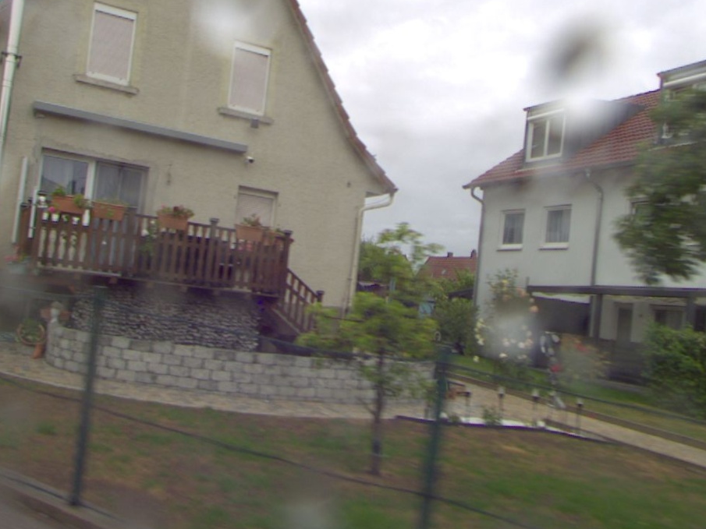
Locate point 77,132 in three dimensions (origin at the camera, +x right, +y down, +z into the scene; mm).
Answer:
(-4970, -2303, 13614)

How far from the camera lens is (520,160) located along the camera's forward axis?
1045 inches

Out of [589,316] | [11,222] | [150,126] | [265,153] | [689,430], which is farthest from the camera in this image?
[589,316]

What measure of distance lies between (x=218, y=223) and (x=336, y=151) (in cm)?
303

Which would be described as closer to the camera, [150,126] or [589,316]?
[150,126]

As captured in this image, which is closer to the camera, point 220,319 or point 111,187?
point 220,319

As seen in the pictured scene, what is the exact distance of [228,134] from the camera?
49.2ft

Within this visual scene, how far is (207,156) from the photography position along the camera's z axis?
48.4 feet

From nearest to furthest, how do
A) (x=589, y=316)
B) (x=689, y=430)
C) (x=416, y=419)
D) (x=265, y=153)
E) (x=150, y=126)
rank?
(x=416, y=419) → (x=689, y=430) → (x=150, y=126) → (x=265, y=153) → (x=589, y=316)

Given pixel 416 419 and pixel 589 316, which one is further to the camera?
pixel 589 316

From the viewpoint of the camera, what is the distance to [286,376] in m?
9.89

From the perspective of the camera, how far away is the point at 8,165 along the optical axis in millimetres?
13045

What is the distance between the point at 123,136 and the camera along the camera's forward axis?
46.0ft

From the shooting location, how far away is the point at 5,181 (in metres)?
13.0

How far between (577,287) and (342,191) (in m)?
7.63

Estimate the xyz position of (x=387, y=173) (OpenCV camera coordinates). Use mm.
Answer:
(715, -1904, 16684)

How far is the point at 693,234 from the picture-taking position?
5565 mm

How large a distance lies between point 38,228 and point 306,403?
4568 millimetres

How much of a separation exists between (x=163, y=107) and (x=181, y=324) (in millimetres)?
4422

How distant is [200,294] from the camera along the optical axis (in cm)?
1227

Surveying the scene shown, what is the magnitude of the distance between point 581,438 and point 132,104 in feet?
31.4

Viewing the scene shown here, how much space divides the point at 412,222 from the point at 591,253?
655 inches

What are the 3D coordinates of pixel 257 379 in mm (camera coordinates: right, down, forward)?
(-1230, 1407, 9703)
